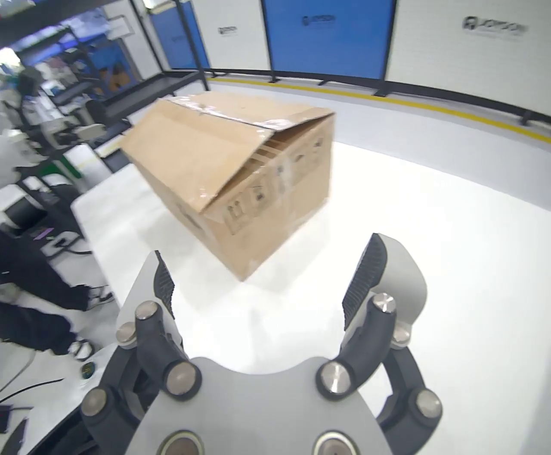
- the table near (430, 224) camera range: 0.327 m.
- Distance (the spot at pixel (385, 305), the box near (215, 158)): 0.233 m.
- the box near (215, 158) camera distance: 0.247 m.
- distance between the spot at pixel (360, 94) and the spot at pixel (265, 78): 1.488 m.
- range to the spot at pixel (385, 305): 0.068 m.
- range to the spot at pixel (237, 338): 0.281 m.
